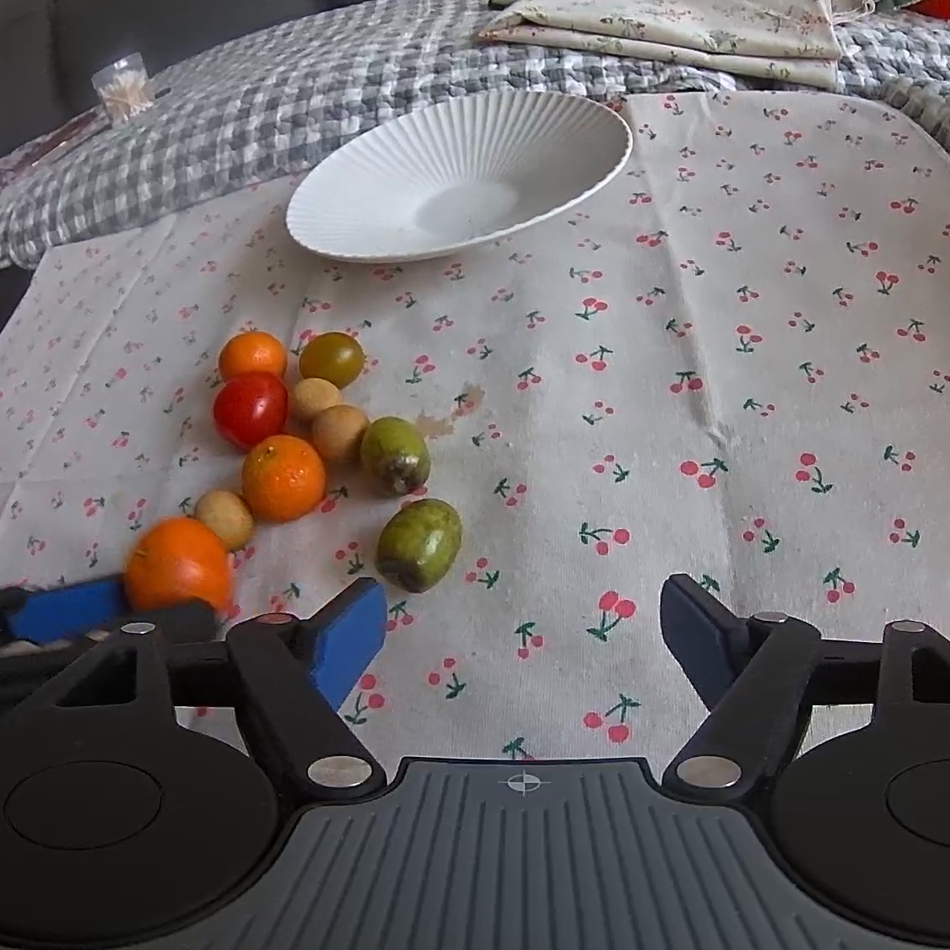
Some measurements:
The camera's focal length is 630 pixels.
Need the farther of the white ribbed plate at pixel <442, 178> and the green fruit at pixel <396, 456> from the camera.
the white ribbed plate
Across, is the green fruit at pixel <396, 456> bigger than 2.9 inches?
no
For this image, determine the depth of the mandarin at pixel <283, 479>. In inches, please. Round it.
10 inches
